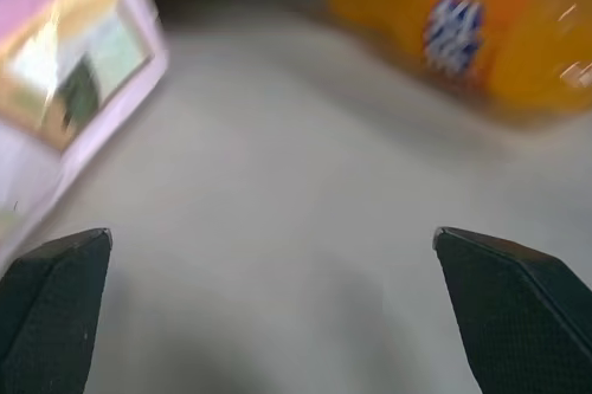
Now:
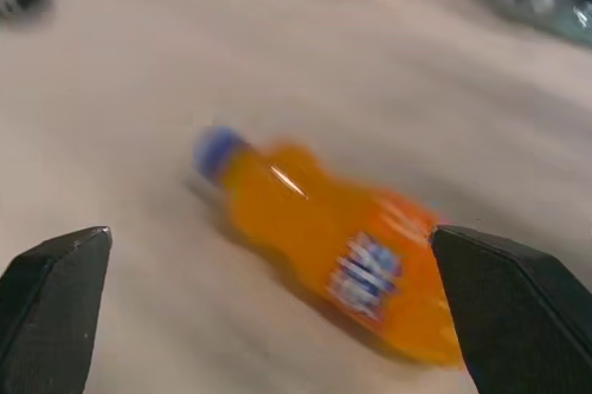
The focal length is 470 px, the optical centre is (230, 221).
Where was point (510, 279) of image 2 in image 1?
on the gripper
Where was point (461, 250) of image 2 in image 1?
on the gripper
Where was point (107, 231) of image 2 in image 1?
on the gripper
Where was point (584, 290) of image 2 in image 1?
on the gripper
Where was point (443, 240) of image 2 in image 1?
on the gripper
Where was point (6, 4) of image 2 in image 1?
out of view
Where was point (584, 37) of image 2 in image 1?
out of view
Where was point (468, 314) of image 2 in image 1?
on the gripper
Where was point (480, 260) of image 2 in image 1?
on the gripper
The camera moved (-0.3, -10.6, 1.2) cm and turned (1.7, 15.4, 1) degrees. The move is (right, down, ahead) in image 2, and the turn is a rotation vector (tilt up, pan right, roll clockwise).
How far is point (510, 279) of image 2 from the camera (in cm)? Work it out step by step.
Match in image 1: it moves with the camera, so can't triangulate
Estimated depth ≈ 7.3 cm
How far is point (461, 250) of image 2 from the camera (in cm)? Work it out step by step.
Match in image 1: it moves with the camera, so can't triangulate
Estimated depth ≈ 9.0 cm
